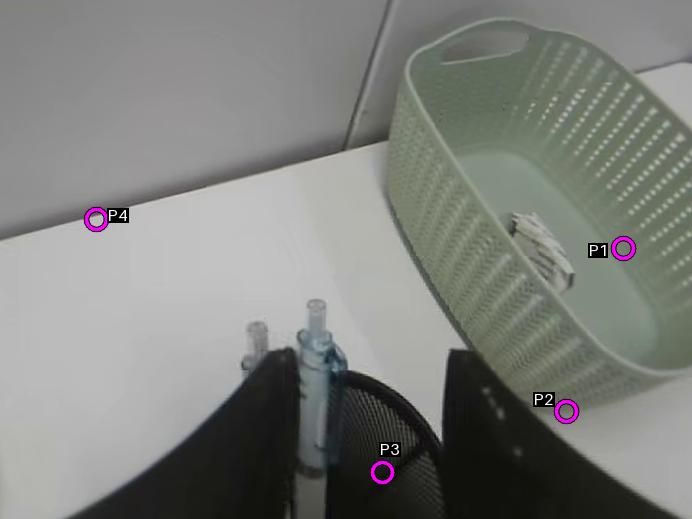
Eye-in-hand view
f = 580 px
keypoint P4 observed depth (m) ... 0.311
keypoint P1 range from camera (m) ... 0.368
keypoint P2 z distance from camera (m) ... 0.308
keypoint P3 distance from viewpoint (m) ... 0.192
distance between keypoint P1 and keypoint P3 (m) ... 0.251
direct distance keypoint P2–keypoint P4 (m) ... 0.265
